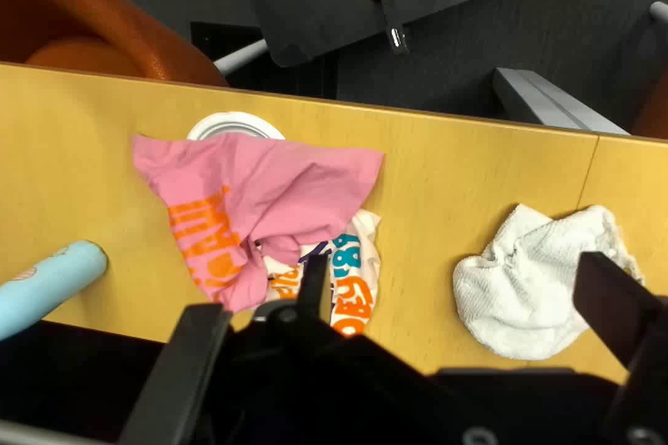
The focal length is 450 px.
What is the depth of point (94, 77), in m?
0.632
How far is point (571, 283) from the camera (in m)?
0.597
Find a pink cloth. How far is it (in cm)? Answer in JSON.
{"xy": [312, 179], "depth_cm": 60.6}
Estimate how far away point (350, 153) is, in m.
0.602
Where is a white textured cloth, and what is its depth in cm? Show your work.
Location: (529, 297)
Edge pixels: (473, 336), (612, 214)
Size in pixels = sqrt((612 - 473)**2 + (336 - 214)**2) = 185 px
True size ~ 24.5 cm
Distance from the camera = focal length * true size / size in pixels = 450 * 24.5 / 185 = 59.6 cm
